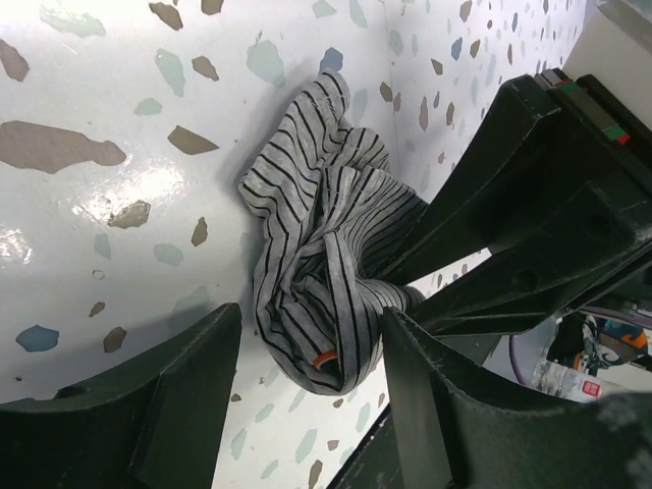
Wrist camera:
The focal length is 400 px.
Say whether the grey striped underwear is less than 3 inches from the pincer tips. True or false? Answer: True
